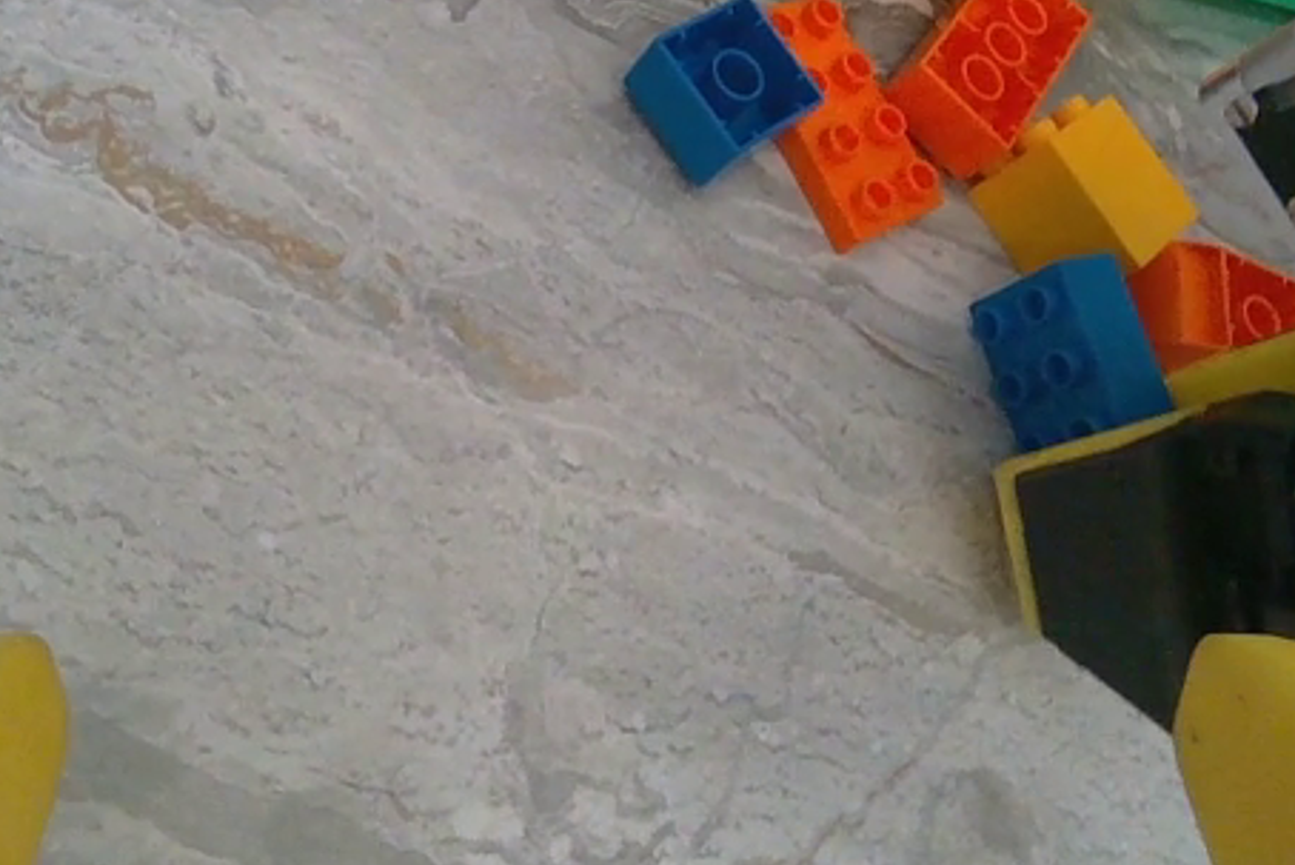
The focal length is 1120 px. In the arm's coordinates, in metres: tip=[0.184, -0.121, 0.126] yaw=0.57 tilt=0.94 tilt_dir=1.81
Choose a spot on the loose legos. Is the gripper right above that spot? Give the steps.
Loose legos: pixel (991, 61)
Going straight down, the gripper lands at: (346, 742)
Offset right in the image ≈ 0.146 m
Offset up in the image ≈ 0.165 m
Image right, in the arm's axes = (cos(yaw), sin(yaw)) = (cos(0.57), sin(0.57)) = (0.842, 0.540)
Image up, in the arm's axes = (-sin(yaw), cos(yaw)) = (-0.540, 0.842)
Move = offset right × image right + offset up × image up = 0.146 × (0.842, 0.540) + 0.165 × (-0.540, 0.842) = (0.034, 0.218) m
Goal = tip + move = (0.184, -0.121) + (0.034, 0.218) = (0.218, 0.097) m
Length of the move = √(0.034² + 0.218²) = 0.221 m
Lined up (within 0.02 m)? 0.221 ≥ 0.02, so no
